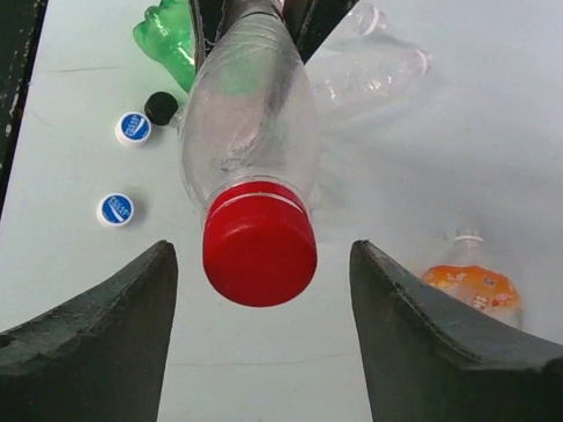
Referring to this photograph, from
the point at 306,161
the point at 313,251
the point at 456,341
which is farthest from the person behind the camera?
the point at 306,161

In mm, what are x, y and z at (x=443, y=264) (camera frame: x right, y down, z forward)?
(183, 60, 575)

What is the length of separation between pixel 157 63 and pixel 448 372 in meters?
0.46

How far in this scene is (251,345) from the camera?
46.9cm

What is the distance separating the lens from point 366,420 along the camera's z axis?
0.51 metres

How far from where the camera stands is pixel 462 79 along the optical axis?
2.091 feet

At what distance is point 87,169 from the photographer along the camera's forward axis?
16.93 inches

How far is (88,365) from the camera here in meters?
0.08

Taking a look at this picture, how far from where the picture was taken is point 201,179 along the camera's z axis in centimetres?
15.9

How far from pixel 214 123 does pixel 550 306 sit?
0.61 m

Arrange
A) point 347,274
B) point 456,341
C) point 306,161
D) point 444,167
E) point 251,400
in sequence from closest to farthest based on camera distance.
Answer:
point 456,341, point 306,161, point 251,400, point 347,274, point 444,167

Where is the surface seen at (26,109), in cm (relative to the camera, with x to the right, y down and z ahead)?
(-21.9, -8.7, 41.6)

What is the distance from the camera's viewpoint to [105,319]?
0.289 feet

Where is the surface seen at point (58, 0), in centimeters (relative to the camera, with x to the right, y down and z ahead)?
(-20.4, -19.3, 44.0)

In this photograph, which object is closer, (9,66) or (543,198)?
(9,66)

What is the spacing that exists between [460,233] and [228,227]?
50.9 cm

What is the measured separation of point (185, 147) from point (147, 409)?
0.291ft

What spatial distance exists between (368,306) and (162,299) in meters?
0.05

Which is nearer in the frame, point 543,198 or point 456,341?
point 456,341

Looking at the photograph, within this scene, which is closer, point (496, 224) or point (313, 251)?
point (313, 251)

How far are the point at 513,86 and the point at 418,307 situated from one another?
677mm

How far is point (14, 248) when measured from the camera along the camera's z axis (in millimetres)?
398

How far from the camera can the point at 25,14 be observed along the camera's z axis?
42.5 centimetres
